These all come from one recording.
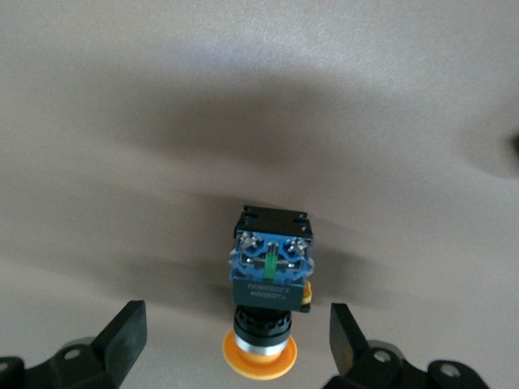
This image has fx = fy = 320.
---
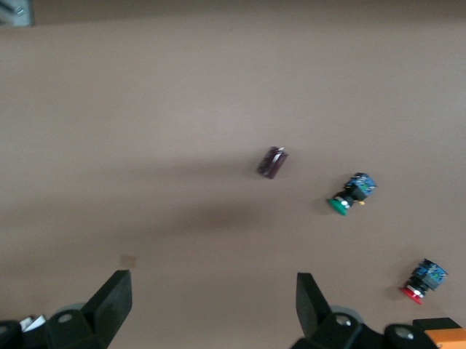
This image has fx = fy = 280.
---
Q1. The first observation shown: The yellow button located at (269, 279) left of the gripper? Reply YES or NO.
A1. NO.

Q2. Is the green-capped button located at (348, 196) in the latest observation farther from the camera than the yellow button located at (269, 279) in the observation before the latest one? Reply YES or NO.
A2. YES.

